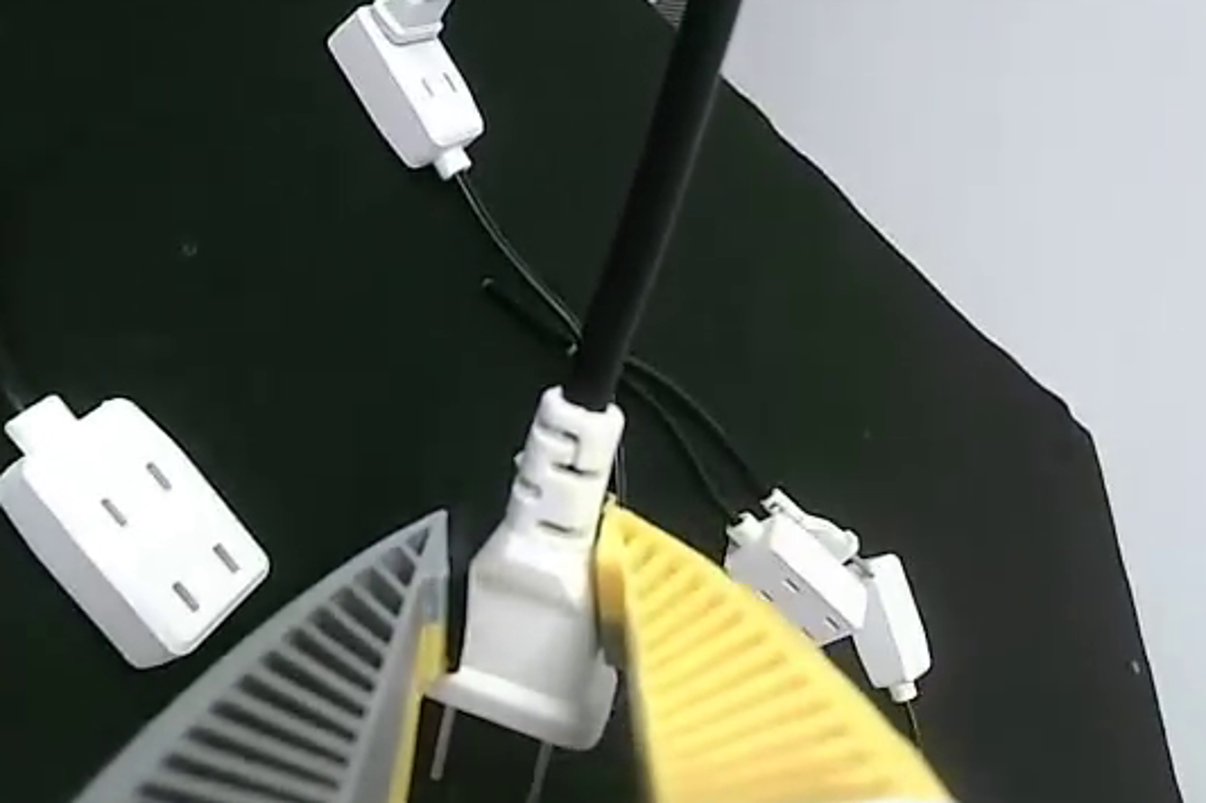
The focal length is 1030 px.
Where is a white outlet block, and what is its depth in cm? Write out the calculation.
Pixel: (127, 532)
Endpoints: (28, 408), (216, 628)
Size in the image = sqrt((216 - 28)^2 + (628 - 408)^2) = 289 px
Physical size: about 5.9 cm
Depth = focal length * physical size / size in the image = 1030 * 5.9 / 289 = 21.0 cm
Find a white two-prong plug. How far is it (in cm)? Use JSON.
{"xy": [526, 627], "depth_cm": 11.9}
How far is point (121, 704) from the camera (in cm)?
21.2
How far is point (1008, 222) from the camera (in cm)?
81.4
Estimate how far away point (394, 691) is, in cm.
9.9
